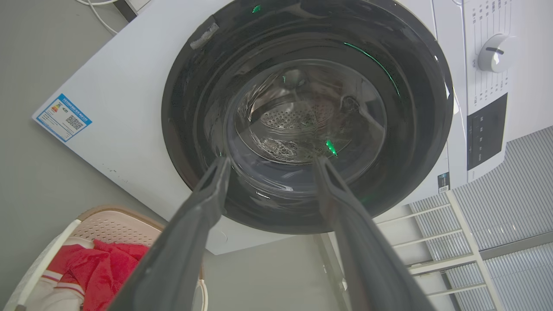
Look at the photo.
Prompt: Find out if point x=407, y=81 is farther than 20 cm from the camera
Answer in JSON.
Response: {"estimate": true}

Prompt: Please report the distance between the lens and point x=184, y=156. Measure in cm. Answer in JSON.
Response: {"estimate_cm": 40.7}

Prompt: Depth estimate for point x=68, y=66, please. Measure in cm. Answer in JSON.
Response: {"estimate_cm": 54.3}

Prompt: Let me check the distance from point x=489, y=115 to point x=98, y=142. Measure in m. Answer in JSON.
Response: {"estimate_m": 0.800}

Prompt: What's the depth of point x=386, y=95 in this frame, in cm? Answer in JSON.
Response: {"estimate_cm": 33.9}

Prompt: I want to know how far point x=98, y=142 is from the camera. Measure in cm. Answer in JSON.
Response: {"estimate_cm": 43.5}

